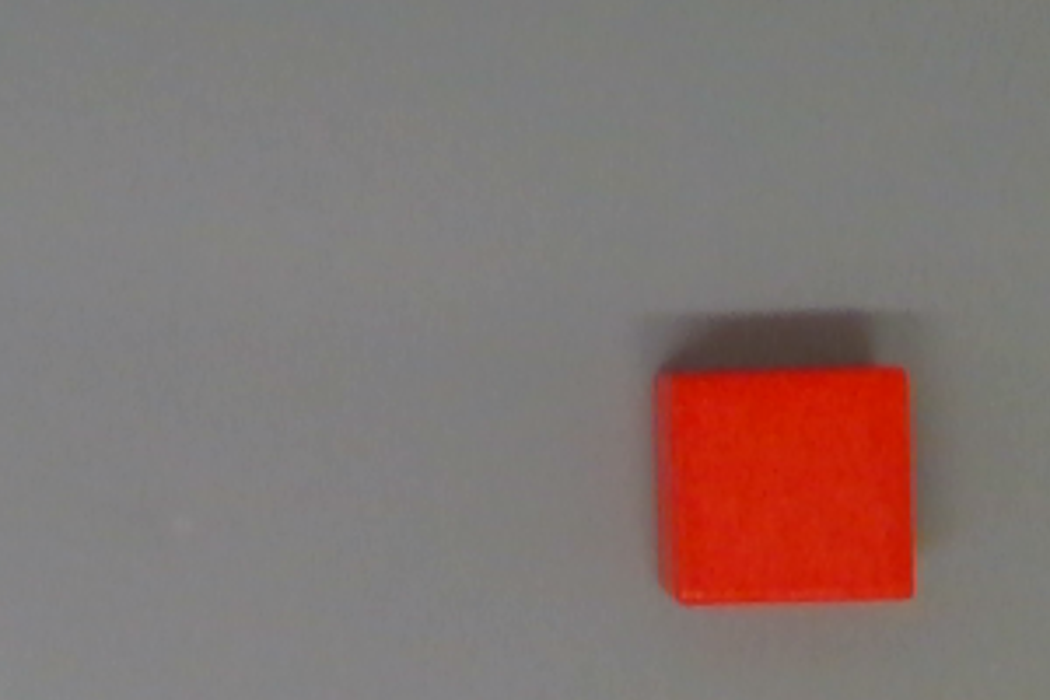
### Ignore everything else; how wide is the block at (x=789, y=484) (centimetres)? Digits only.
4.8

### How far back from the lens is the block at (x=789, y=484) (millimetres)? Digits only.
408

